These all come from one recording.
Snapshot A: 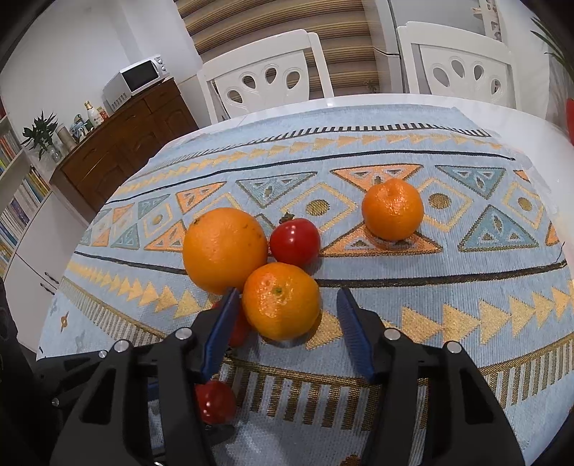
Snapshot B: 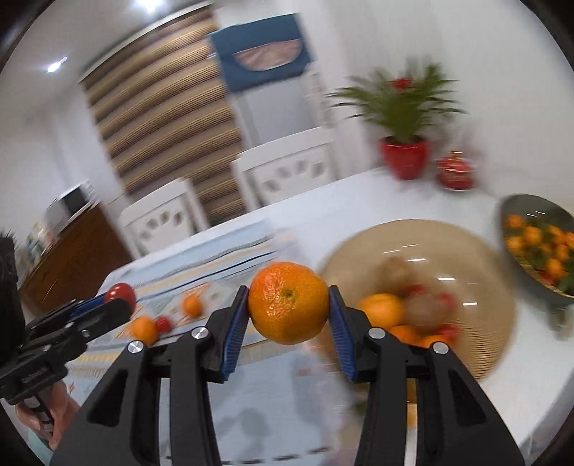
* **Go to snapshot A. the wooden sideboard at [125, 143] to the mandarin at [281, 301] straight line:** 1.50 m
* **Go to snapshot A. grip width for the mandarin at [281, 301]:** 0.04 m
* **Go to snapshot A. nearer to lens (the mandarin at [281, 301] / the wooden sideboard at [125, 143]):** The mandarin
